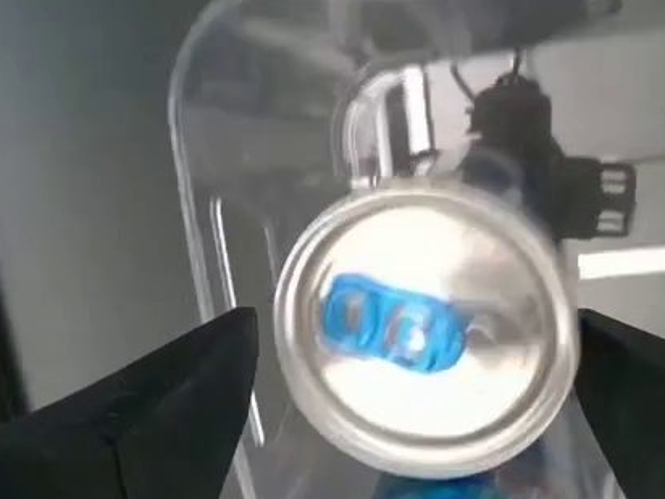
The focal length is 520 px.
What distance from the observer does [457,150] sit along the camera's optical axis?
0.677 ft

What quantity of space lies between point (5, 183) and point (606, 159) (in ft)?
0.96

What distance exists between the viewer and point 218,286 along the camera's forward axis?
258 millimetres

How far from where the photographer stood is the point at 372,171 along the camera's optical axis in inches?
8.60

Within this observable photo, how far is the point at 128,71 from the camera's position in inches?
9.82

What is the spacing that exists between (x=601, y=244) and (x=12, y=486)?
7.95 inches

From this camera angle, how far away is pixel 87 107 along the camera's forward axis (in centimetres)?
26.2

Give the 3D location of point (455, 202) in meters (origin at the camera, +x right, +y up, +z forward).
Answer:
(0.020, 0.008, 0.085)

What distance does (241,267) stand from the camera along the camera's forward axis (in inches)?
9.91

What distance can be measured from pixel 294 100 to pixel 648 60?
0.453ft

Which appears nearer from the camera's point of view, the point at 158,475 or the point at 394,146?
the point at 158,475

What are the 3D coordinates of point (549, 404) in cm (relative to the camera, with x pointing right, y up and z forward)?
(3.6, -2.6, 8.4)

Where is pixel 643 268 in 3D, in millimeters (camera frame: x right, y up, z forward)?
(120, -8, 192)

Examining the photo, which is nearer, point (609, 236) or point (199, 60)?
point (609, 236)

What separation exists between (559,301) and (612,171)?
0.434 feet

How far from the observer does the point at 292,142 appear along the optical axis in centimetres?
22.9

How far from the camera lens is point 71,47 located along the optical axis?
257mm

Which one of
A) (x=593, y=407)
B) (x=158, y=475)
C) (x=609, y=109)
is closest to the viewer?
(x=158, y=475)

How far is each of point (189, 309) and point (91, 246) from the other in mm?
62

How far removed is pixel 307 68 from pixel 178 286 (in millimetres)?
124

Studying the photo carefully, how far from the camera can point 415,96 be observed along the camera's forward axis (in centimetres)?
20.7

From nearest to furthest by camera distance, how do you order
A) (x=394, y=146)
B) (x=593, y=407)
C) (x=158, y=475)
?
(x=158, y=475) < (x=593, y=407) < (x=394, y=146)
